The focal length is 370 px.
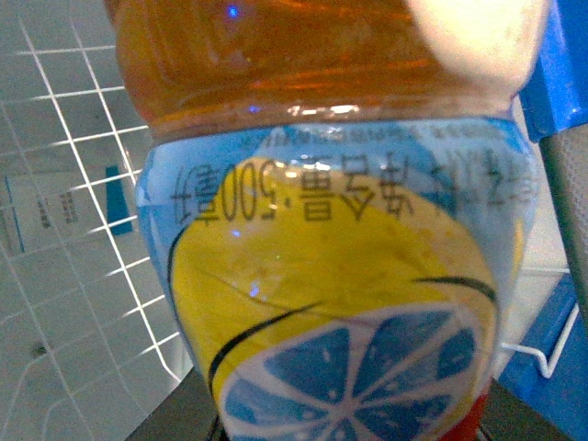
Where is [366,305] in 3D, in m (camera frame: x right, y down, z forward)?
(0.013, 0.014, 0.066)

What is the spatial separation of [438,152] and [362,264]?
2.8 cm

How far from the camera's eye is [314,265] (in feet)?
0.22

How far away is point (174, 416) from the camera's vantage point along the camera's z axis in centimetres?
6.3

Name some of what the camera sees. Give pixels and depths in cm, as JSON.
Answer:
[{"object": "drink", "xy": [331, 277], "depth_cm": 6.6}]

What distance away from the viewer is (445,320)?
6.7cm

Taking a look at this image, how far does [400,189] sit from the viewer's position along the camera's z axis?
7.0 cm

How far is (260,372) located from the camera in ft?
0.21

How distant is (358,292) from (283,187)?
0.079 feet

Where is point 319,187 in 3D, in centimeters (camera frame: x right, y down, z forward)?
(0.5, -0.7, 6.9)

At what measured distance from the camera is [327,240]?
67 millimetres

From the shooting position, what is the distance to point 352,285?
0.07 meters

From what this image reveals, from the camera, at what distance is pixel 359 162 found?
7.1cm

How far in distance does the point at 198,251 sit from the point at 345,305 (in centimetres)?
3.2
